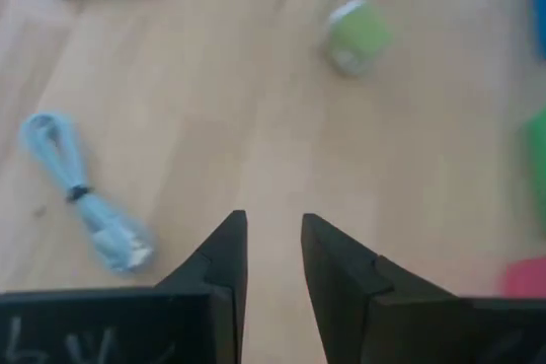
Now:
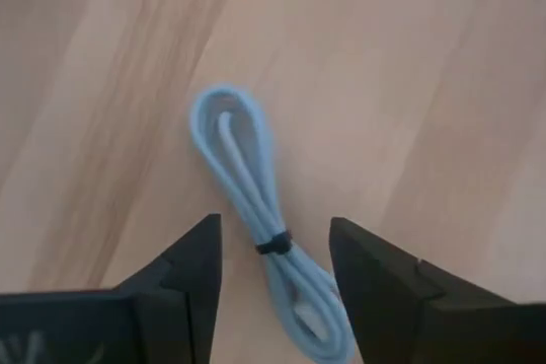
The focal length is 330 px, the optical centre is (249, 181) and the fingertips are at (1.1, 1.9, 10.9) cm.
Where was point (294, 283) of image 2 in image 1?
[89, 218]
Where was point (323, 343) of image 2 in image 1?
[111, 255]
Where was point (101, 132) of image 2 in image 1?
out of view
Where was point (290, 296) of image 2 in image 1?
[89, 229]
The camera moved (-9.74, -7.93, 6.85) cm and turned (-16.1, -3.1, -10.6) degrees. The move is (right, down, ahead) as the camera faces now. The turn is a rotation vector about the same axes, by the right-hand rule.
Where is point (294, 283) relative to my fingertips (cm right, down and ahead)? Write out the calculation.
Match in image 1: (89, 218)
Lens distortion: small
Without the rotation = (89, 218) rotated by (16.1, 3.1, 10.6) degrees = (112, 97)
Parallax in y = 97 − 283 = -186 px
Pixels from centre = 97 − 181 = -84 px
Depth = (focal length × move down − pixels from centre × move ahead) ÷ parallax = (330 × (-7.93) − (-84) × 6.85) ÷ (-186) = (-2616.9 − (-575.4)) ÷ (-186) = -2041.5 ÷ (-186) = 11.0 cm
Right of the camera = (x − centre x) × depth ÷ focal length = (294 − 249) × 11.0 ÷ 330 = 1.5 cm
Down from the camera = (y − centre y) × depth ÷ focal length = (283 − 181) × 11.0 ÷ 330 = 3.4 cm
From the fingertips = (right, down, depth) − fingertips = (1.5, 3.4, 11.0) − (1.1, 1.9, 10.9) = (0.4, 1.5, 0.1) cm
Would closing now pinch that exact spot? maybe
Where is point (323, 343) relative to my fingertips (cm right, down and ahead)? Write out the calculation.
Match in image 1: (111, 255)
Lens distortion: small
Without the rotation = (111, 255) rotated by (16.1, 3.1, 10.6) degrees = (131, 137)
Parallax in y = 137 − 343 = -206 px
Pixels from centre = 137 − 181 = -44 px
Depth = (focal length × move down − pixels from centre × move ahead) ÷ parallax = (330 × (-7.93) − (-44) × 6.85) ÷ (-206) = (-2616.9 − (-301.4)) ÷ (-206) = -2315.5 ÷ (-206) = 11.2 cm
Right of the camera = (x − centre x) × depth ÷ focal length = (323 − 249) × 11.2 ÷ 330 = 2.5 cm
Down from the camera = (y − centre y) × depth ÷ focal length = (343 − 181) × 11.2 ÷ 330 = 5.5 cm
From the fingertips = (right, down, depth) − fingertips = (2.5, 5.5, 11.2) − (1.1, 1.9, 10.9) = (1.4, 3.6, 0.3) cm
Would closing now pinch that exact spot? no
